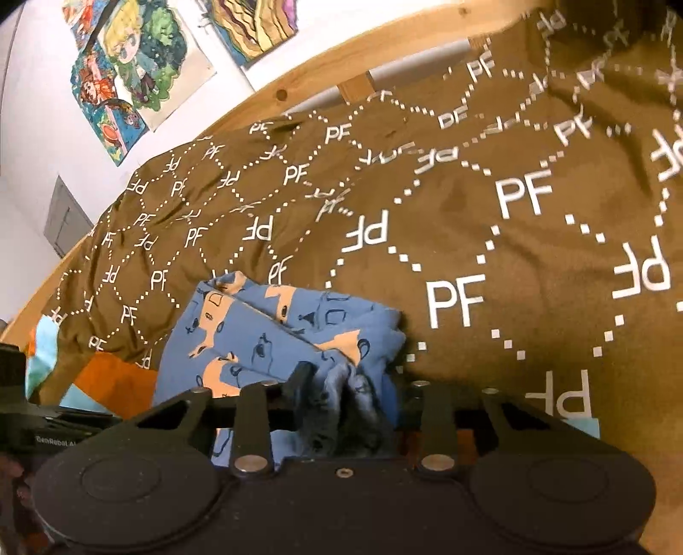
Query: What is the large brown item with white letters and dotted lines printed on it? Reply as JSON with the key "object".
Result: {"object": "patterned fabric sheet or blanket"}
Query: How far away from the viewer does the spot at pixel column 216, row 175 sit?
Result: ~39.2 cm
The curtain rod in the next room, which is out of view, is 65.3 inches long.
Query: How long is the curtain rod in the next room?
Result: 65.3 inches
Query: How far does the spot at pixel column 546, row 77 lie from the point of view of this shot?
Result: ~18.8 cm
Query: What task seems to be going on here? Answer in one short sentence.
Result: A gripper seems to be picking up or handling a piece of cloth.
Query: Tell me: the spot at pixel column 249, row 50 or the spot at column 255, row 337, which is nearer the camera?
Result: the spot at column 255, row 337
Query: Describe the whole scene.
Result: A black gripper is at the bottom of the view, with a bunched blue cloth with orange and dark patterns at its jaws. Behind it is a large brown fabric printed with white letters and dotted lines, with a wooden edge beyond it. Colorful pictures hang on a white wall in the background.
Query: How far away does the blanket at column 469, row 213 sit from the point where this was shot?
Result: ~16.1 cm
